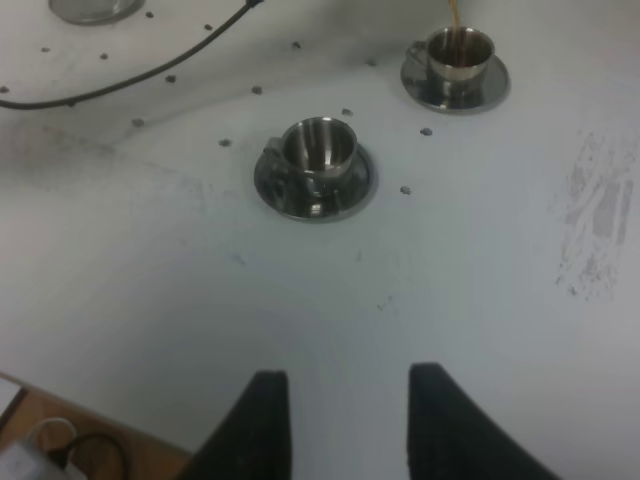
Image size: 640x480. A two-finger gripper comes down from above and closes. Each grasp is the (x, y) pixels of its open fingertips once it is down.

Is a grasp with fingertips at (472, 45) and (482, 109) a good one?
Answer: Yes

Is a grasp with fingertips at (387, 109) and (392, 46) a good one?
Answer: No

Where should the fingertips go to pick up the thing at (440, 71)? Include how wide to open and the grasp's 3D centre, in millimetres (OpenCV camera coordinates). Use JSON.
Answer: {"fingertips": [[410, 98], [506, 82]], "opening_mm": 86, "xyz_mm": [122, -134, 525]}

